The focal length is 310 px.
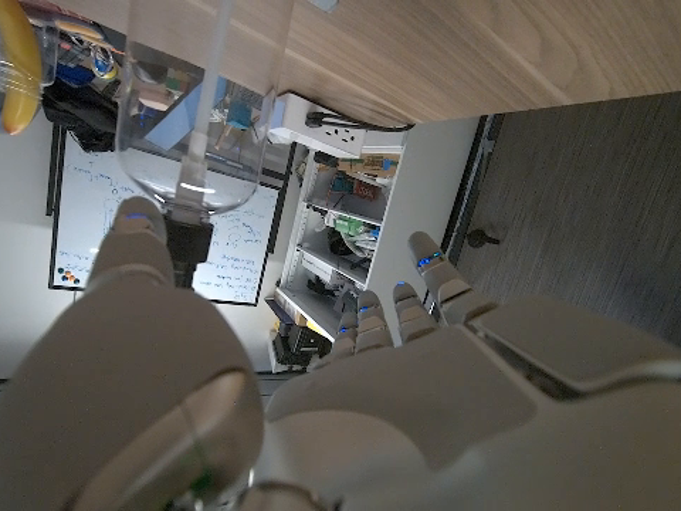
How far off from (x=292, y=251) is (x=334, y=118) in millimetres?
1918

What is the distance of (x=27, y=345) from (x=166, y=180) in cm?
247.6

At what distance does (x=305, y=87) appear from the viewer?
40.9 cm

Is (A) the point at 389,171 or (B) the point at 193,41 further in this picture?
(A) the point at 389,171

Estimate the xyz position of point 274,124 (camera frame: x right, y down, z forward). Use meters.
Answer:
(-0.097, -0.173, 0.455)

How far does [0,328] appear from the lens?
1625mm

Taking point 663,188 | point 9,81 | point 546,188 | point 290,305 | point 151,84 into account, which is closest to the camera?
point 151,84

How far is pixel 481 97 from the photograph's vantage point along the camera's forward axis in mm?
324

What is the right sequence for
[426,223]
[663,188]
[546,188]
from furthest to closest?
[426,223] → [546,188] → [663,188]

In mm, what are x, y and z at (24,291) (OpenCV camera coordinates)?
(-1857, 195, 1650)

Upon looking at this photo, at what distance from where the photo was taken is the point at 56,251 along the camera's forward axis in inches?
59.36

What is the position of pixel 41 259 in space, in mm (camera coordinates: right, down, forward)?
(-1748, 18, 1660)

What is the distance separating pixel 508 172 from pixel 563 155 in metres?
0.221

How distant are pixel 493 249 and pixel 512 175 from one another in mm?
322

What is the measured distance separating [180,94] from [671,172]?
5.073 feet

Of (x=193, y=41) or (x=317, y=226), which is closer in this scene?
(x=193, y=41)

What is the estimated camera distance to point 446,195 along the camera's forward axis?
1.746m

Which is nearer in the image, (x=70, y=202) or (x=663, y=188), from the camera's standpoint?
(x=663, y=188)

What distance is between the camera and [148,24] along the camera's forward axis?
137mm

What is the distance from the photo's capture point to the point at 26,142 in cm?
152.4

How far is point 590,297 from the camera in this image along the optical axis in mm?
1280

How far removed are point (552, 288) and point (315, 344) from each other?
4.983 feet

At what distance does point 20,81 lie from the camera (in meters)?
0.406
